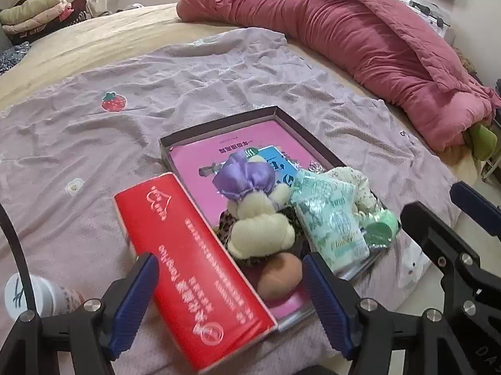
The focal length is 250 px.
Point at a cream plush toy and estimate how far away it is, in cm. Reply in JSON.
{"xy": [260, 231], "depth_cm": 21.9}
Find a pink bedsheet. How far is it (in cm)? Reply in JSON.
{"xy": [336, 13], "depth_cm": 57.8}
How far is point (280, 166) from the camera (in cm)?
37.4
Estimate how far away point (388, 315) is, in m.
0.06
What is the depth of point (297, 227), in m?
0.25
